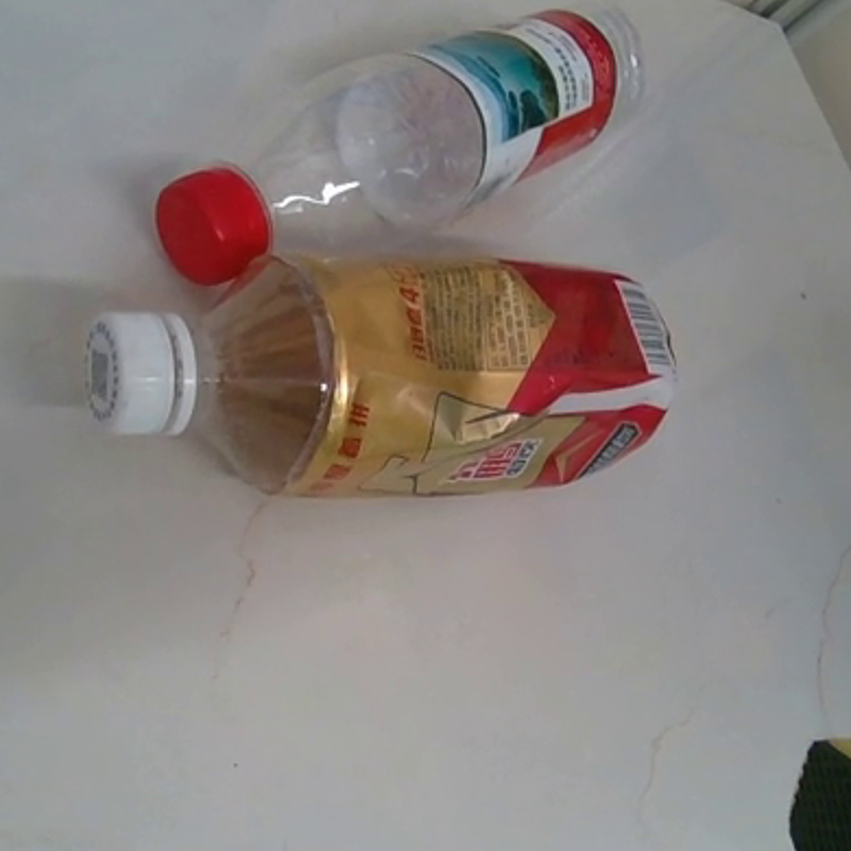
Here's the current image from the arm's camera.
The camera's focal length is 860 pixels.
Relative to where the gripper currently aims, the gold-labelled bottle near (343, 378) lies 5 mm left and 0 mm up.
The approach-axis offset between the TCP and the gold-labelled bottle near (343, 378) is 129 mm.
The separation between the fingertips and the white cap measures 131 mm.
